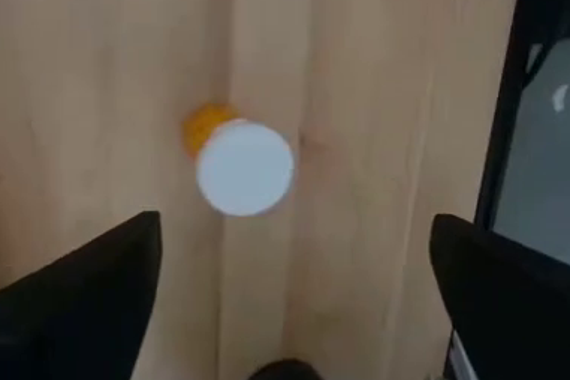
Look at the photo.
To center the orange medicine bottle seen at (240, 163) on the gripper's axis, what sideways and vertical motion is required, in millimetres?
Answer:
21 mm to the left, 24 mm down
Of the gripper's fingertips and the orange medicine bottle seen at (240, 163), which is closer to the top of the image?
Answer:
the orange medicine bottle seen at (240, 163)
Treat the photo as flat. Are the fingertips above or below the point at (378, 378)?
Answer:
above
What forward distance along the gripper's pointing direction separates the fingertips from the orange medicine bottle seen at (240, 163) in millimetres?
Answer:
110 mm
